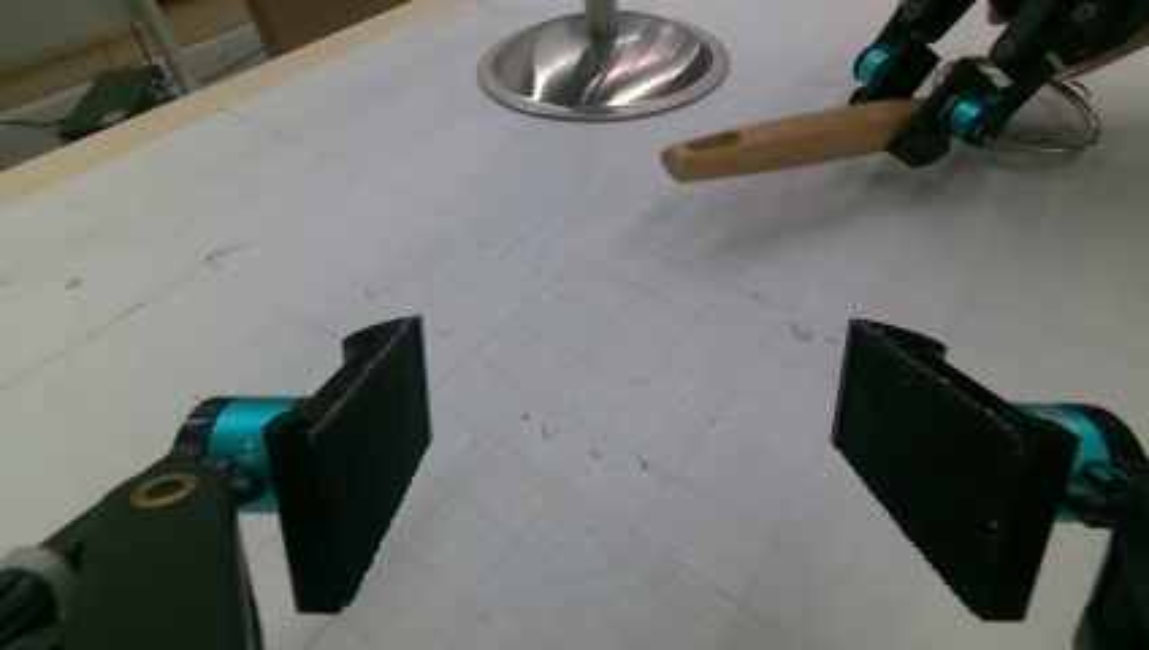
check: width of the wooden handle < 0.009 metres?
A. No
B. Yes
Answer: A. No
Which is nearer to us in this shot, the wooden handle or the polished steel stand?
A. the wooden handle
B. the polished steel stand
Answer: A. the wooden handle
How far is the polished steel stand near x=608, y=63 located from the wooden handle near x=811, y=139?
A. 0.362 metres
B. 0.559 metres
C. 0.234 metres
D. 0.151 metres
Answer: D. 0.151 metres
